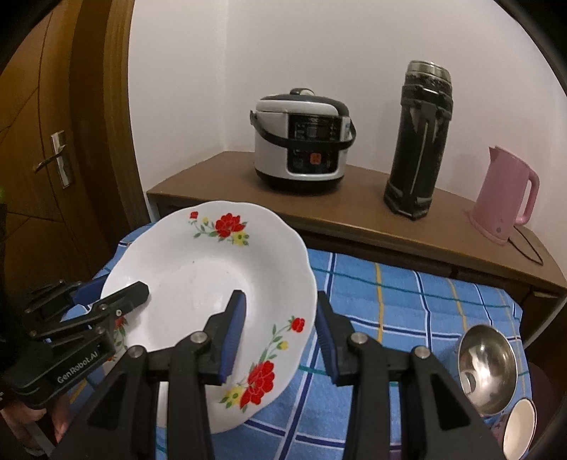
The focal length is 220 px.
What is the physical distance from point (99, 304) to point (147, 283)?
0.183ft

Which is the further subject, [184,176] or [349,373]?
[184,176]

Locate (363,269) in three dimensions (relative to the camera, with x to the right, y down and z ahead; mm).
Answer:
(139, 46, 327)

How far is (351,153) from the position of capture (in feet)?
2.10

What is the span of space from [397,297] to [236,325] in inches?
10.67

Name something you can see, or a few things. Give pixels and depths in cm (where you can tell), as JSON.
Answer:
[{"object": "white cup", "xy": [519, 428]}, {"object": "steel bowl", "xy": [485, 368]}, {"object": "rice cooker", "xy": [301, 142], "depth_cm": 36.3}, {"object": "blue checked tablecloth", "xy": [407, 318], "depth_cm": 24.7}, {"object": "wooden sideboard", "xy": [354, 209], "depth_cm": 40.2}]

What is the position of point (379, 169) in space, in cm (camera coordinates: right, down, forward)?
(34.4, -23.9, 63.8)

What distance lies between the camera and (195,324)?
13.8 cm

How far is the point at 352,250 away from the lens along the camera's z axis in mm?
374

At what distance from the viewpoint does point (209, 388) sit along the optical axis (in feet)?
0.32

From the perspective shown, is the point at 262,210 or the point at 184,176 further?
the point at 184,176

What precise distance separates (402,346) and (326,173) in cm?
33.7

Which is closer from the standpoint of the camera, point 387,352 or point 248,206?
point 387,352

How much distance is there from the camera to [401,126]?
1.120 feet

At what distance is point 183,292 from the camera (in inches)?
6.16

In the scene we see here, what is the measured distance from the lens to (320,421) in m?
0.15

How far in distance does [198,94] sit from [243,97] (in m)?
0.18

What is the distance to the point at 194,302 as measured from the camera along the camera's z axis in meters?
0.15
